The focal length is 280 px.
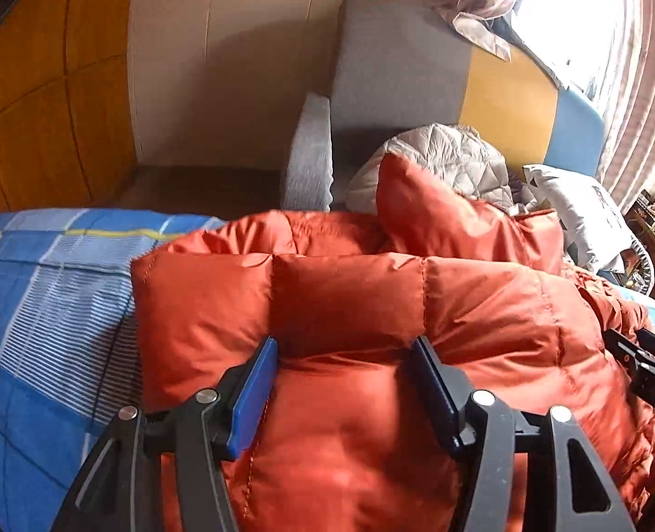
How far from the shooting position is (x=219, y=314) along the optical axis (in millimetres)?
115

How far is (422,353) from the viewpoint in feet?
0.33

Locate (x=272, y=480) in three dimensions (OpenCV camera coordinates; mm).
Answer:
(-19, 70, 73)

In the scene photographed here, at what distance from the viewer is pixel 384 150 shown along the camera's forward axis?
0.54 metres

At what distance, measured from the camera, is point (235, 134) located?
3.457 feet

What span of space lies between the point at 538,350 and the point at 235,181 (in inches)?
48.16

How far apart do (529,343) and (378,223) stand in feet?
0.44

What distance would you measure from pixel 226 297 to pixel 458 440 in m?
0.10

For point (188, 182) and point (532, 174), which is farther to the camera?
point (188, 182)

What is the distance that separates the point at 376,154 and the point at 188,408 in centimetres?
57.1

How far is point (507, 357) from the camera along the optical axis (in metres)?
0.11

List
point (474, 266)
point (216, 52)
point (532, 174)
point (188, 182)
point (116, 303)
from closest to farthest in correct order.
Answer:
point (474, 266), point (116, 303), point (532, 174), point (216, 52), point (188, 182)

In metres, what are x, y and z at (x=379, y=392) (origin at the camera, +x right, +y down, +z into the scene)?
(0.020, 0.048, 0.100)

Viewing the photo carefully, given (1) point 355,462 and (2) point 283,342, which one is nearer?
(1) point 355,462

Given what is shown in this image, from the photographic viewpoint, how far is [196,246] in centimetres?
15.5

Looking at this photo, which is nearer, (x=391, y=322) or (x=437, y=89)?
(x=391, y=322)

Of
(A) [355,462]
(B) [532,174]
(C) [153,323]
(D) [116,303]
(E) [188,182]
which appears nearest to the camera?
(A) [355,462]

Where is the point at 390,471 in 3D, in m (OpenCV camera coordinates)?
(0.021, 0.070, 0.077)

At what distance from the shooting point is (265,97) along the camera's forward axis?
0.94m

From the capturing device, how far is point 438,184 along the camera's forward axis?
196mm

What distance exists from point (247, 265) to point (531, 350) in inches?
5.61

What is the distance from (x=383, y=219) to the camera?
19.9 cm

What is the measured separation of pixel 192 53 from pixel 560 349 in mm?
1308
